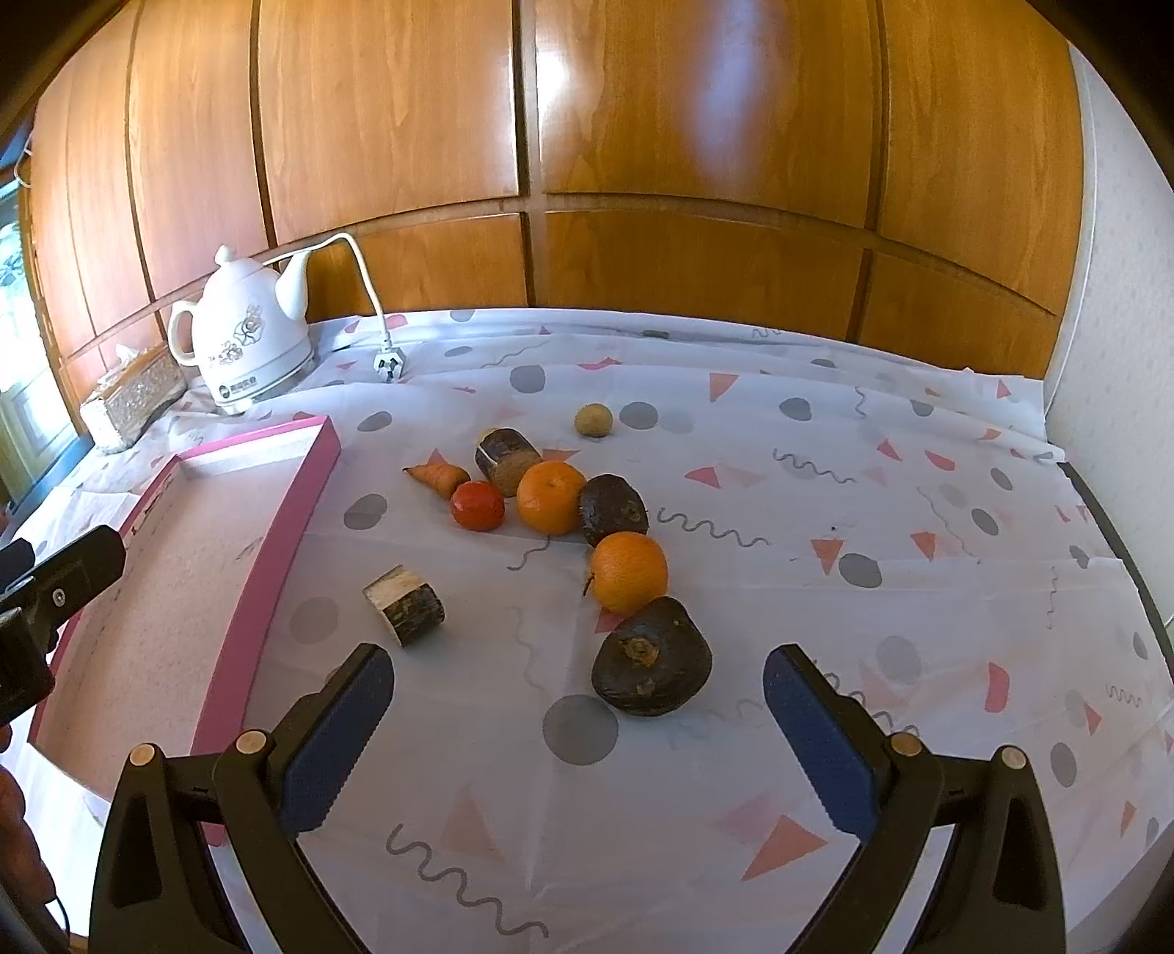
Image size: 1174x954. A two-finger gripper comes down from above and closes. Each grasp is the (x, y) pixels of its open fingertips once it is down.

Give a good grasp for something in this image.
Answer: [[373, 638], [445, 596]]

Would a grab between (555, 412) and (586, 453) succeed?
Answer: No

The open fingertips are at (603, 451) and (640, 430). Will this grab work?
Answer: No

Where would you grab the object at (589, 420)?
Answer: [[545, 428], [641, 428]]

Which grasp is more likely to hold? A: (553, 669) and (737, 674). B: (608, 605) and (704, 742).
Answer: A

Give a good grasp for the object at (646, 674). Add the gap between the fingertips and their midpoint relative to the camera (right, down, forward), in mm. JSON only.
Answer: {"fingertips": [[570, 653], [727, 691]], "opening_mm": 69, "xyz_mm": [31, 68, 178]}

